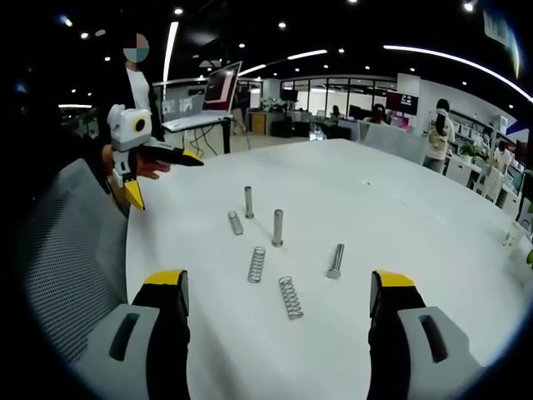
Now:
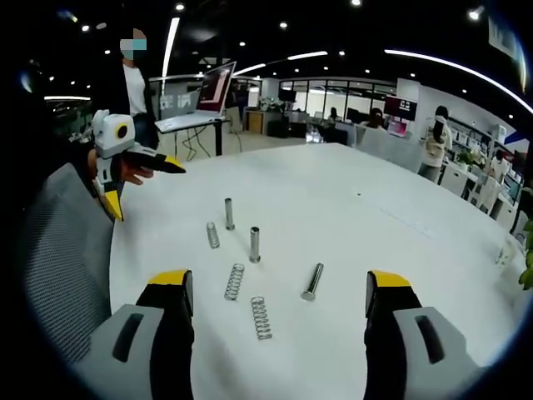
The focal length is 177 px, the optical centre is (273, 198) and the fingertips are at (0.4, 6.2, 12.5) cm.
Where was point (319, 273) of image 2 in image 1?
[341, 253]
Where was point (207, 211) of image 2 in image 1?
[224, 203]
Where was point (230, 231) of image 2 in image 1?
[249, 219]
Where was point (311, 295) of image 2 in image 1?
[336, 272]
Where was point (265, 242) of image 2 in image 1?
[285, 227]
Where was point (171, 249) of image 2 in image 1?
[192, 239]
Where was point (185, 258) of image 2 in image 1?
[206, 247]
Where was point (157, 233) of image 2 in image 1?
[176, 226]
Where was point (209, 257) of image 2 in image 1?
[232, 244]
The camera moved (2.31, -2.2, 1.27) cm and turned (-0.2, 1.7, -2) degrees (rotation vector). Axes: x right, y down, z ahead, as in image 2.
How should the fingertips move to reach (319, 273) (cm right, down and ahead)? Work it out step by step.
In image 1: (341, 253)
Lens distortion: too large to triangulate
Depth by eye ≈ 22.0 cm
Right of the camera ≈ 6.3 cm
Down from the camera ≈ 10.3 cm
Offset = (right, down, depth) − fingertips = (6.3, 10.3, 22.0) − (0.4, 6.2, 12.5) = (5.9, 4.1, 9.5) cm
Between the fingers? no
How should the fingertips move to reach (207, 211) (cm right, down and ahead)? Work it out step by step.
In image 1: (224, 203)
Lens distortion: too large to triangulate
Depth by eye ≈ 34.6 cm
Right of the camera ≈ -13.5 cm
Down from the camera ≈ 2.7 cm
Offset = (right, down, depth) − fingertips = (-13.5, 2.7, 34.6) − (0.4, 6.2, 12.5) = (-13.9, -3.5, 22.1) cm
Between the fingers? no
